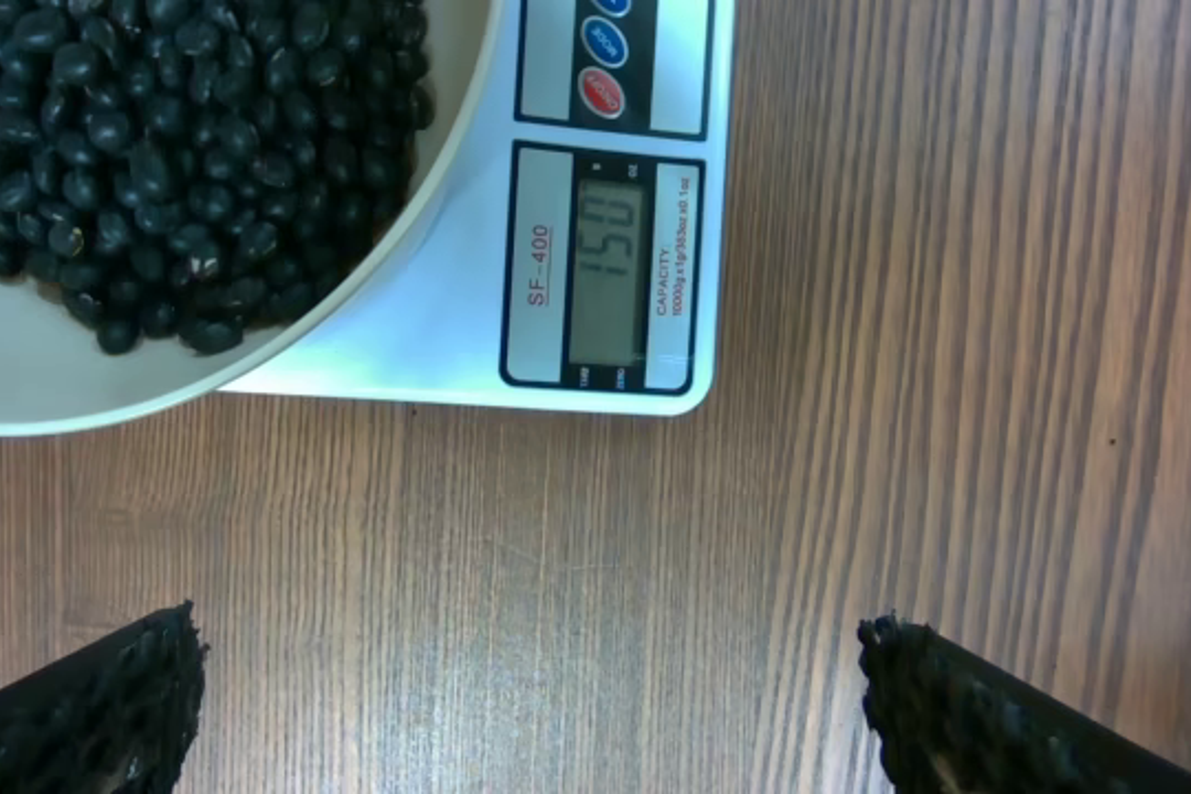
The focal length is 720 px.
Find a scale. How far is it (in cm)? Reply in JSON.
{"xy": [541, 312], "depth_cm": 19.9}
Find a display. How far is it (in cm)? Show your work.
Pixel: (605, 329)
Edges: (604, 365), (609, 184)
Apparent span = √((609 − 604)² + (365 − 184)²) = 181 px
Real span ≈ 5.1 cm
Distance = focal length × real span ÷ apparent span = 720 × 5.1 ÷ 181 = 20.3 cm
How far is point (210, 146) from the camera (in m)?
0.162
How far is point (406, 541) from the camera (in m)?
0.219
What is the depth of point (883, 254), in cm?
22.2
